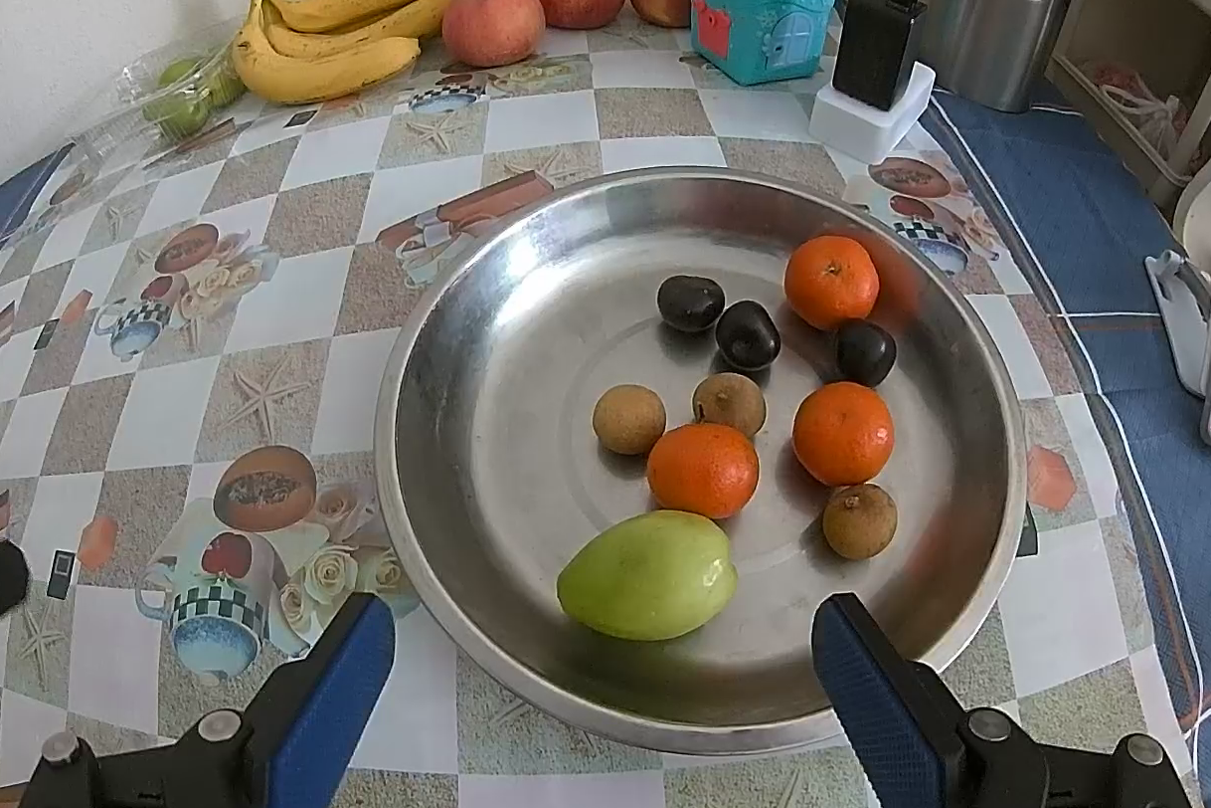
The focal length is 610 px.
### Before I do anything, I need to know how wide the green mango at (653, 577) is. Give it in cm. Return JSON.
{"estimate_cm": 3.7}

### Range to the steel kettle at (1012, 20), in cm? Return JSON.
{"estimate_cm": 29.1}

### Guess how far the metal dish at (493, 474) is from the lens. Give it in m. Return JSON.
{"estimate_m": 0.224}

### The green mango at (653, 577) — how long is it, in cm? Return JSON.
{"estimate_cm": 5.3}

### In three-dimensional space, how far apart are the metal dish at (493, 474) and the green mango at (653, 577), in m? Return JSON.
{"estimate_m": 0.081}

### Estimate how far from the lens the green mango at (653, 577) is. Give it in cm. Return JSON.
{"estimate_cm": 17.0}

